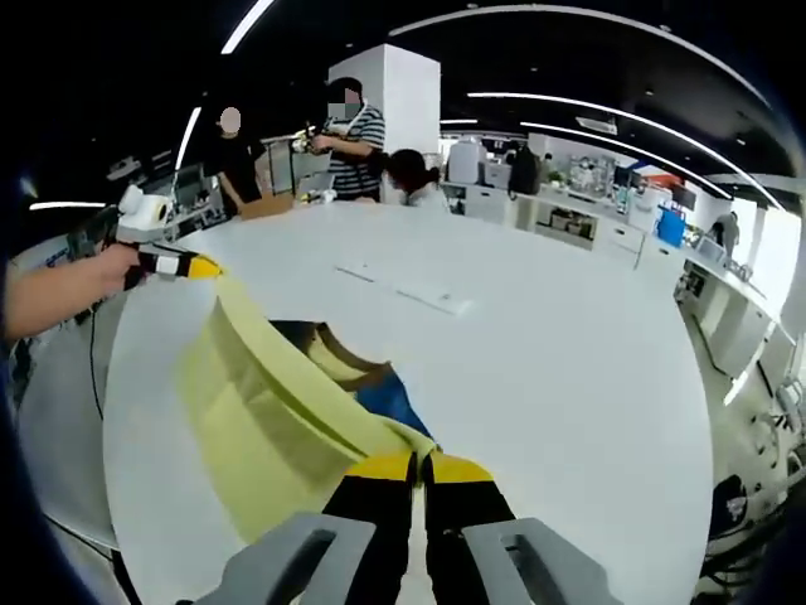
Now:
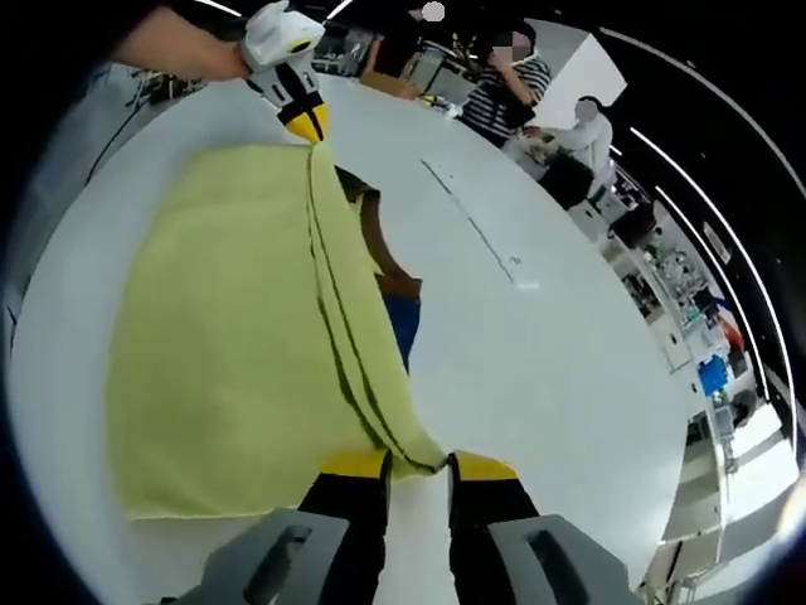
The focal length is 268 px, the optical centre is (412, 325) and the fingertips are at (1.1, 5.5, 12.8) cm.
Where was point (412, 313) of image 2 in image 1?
[397, 388]
